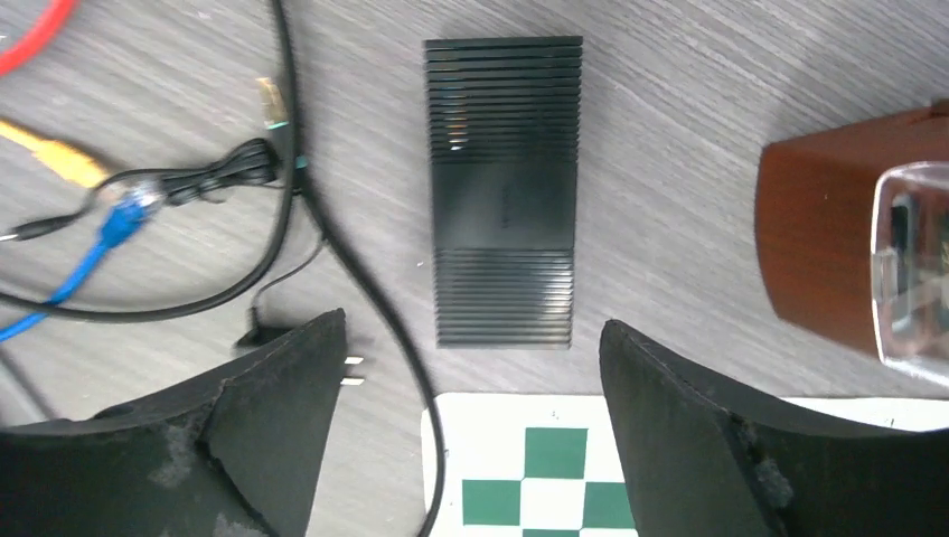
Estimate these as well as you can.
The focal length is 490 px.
The lateral shift required before the jaws line up with the yellow plug is 20.3 cm left.
Along the gripper's pointing direction, the yellow plug lies ahead of the fingertips by 11.1 cm.
